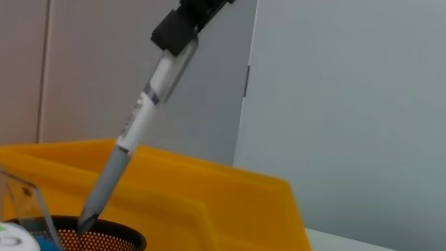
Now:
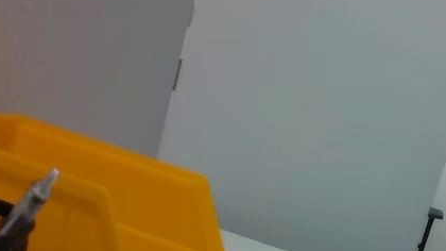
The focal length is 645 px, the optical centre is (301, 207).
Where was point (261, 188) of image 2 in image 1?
[336, 183]
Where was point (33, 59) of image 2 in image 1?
[118, 84]
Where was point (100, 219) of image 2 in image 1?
[199, 232]
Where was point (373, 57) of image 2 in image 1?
[437, 43]
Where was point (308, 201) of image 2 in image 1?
[383, 192]
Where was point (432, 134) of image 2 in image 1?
out of view
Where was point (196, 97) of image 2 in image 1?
[267, 100]
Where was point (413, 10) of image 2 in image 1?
out of view
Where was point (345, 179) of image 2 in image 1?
[419, 167]
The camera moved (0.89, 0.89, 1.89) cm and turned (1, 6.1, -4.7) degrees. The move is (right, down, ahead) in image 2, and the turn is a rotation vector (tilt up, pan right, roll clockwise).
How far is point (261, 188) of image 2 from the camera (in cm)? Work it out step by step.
Same point in image 1: (336, 183)
Lens distortion: small
Corrected for the turn = (336, 183) rotated by (-1, -6.1, 4.7) degrees = (269, 194)
Parallax in x = 269 − 261 = 8 px, too small to triangulate
Estimated depth ≈ 92.7 cm
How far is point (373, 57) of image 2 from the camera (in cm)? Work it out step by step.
Same point in image 1: (437, 43)
Lens distortion: small
Corrected for the turn = (437, 43) rotated by (-1, -6.1, 4.7) degrees = (378, 66)
Parallax in y = 66 − 57 = 9 px, too small to triangulate
Estimated depth ≈ 89.2 cm
